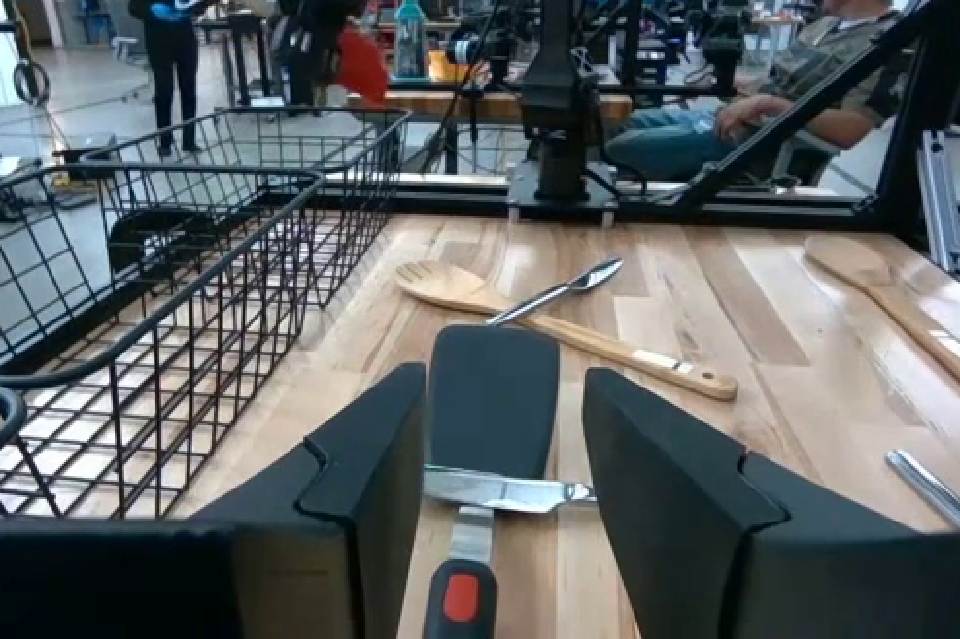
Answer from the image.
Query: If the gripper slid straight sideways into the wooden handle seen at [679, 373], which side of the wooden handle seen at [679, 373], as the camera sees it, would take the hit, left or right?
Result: left
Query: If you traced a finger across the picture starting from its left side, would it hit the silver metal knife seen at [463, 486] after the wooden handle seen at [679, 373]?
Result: no
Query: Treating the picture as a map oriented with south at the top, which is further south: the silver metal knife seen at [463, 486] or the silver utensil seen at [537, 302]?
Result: the silver utensil
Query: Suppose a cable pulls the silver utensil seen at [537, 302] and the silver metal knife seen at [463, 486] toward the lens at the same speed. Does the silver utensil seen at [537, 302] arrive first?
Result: no
